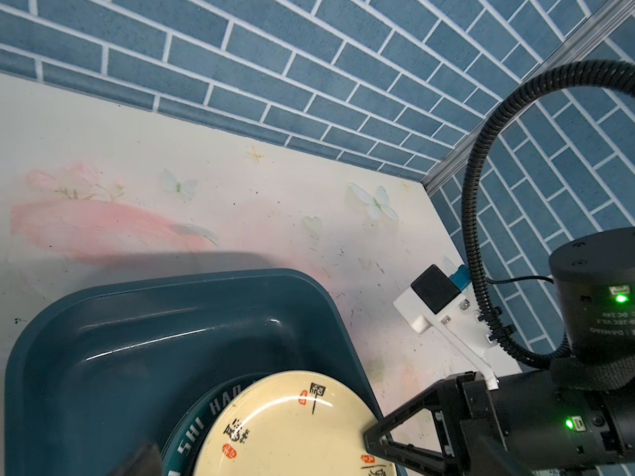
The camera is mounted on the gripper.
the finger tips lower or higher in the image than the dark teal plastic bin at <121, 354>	lower
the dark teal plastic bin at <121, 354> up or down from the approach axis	down
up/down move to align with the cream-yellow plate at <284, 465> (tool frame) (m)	down by 0.16
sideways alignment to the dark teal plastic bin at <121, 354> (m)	left by 0.16
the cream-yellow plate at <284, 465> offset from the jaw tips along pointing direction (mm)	105
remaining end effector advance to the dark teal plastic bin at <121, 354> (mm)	150
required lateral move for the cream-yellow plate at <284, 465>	left
